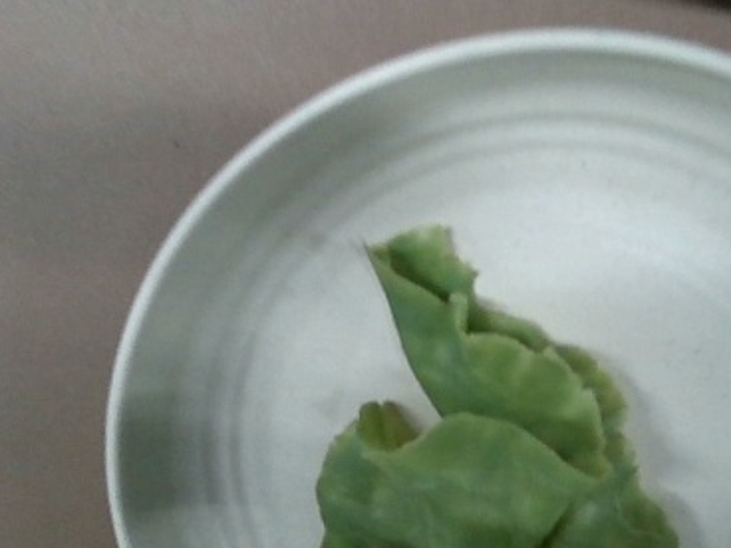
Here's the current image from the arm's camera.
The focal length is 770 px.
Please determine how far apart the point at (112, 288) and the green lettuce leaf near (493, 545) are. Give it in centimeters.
11.3 centimeters.
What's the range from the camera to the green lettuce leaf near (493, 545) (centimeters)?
14.9 centimeters.
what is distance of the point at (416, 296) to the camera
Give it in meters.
0.165 meters.
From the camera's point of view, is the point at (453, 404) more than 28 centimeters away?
No.
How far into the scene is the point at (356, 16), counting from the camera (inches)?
6.8 inches.
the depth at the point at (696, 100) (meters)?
0.142 meters.
